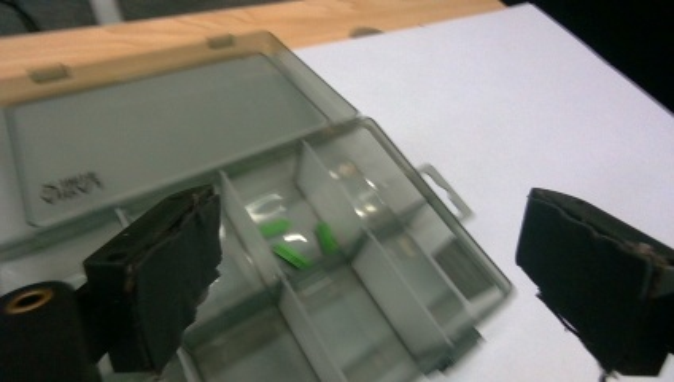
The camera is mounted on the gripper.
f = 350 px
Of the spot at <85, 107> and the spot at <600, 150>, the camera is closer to the spot at <85, 107>.
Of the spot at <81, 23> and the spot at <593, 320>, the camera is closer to the spot at <593, 320>.
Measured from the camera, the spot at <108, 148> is 21 centimeters away.
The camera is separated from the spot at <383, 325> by 19 centimeters.
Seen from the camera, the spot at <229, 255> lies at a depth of 19 centimeters.
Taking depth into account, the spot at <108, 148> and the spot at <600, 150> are 39 centimeters apart.
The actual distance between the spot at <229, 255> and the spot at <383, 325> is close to 9 centimeters.
